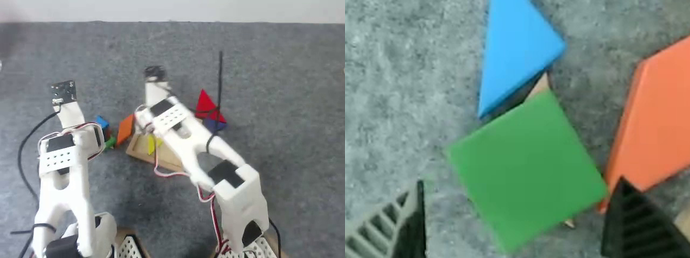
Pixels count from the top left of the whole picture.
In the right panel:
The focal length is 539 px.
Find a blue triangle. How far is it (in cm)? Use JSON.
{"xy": [513, 43], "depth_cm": 14.6}
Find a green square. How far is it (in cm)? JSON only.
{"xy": [525, 168], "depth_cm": 14.0}
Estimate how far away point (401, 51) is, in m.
0.152
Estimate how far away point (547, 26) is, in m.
0.146
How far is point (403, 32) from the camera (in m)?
0.152
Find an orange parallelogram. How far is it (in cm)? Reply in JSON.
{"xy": [676, 108], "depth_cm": 14.9}
